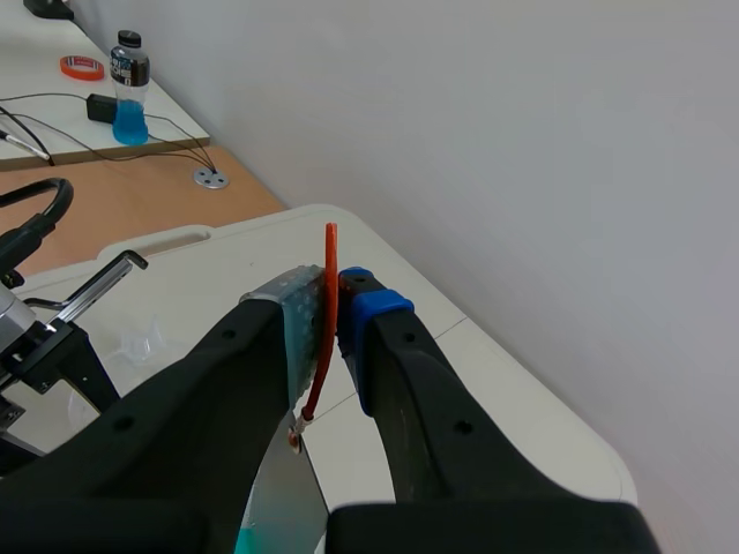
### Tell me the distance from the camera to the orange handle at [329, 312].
0.122 m

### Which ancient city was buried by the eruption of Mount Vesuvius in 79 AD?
The Roman city of Pompeii was buried by that eruption, along with nearby towns such as Herculaneum.

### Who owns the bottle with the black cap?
Can't tell from the photo

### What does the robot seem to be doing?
It seems to be holding a thin red piece upright between its gripper fingers.

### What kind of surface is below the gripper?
A white tabletop next to a wall

